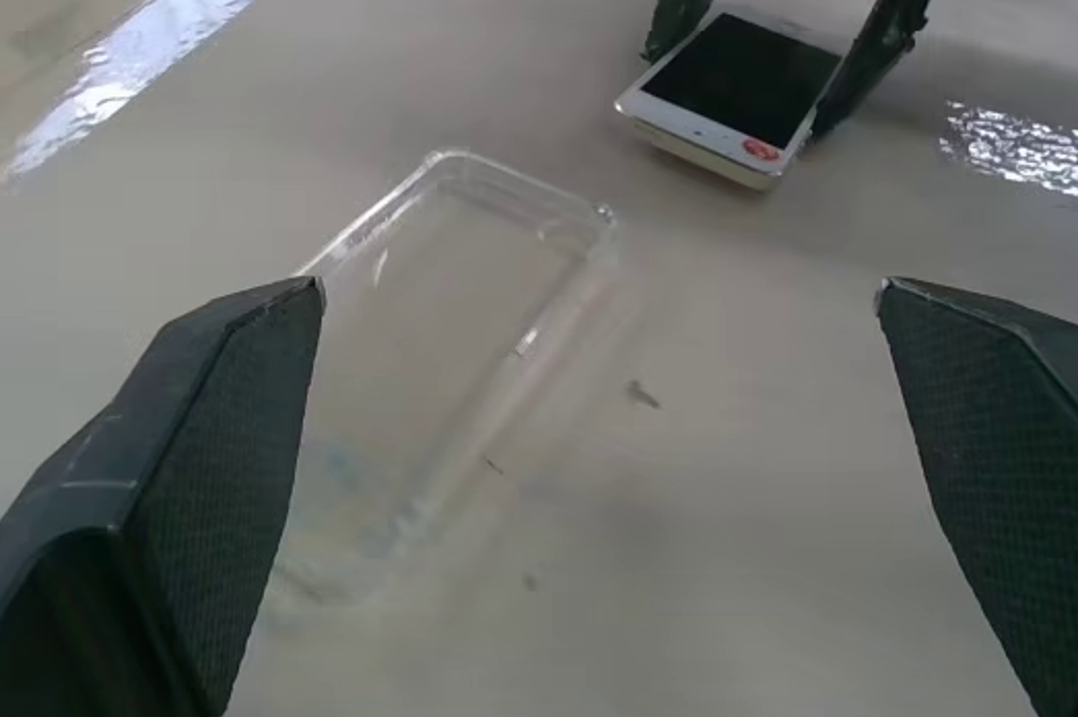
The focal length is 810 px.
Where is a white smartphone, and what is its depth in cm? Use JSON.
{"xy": [728, 101], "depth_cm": 26.2}
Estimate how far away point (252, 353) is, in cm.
7.8
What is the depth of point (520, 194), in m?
0.234
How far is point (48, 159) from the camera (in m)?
0.227
